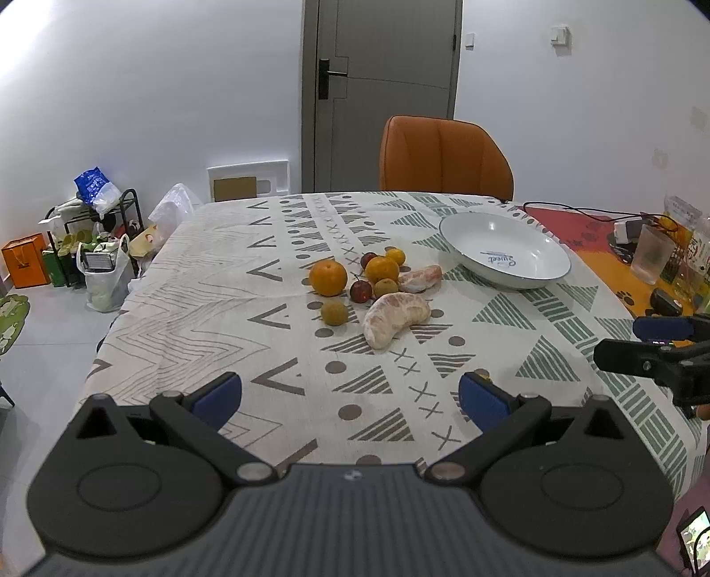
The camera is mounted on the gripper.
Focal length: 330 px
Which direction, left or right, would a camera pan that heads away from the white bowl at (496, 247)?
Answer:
Left
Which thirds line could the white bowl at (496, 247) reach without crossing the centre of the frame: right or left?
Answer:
Right
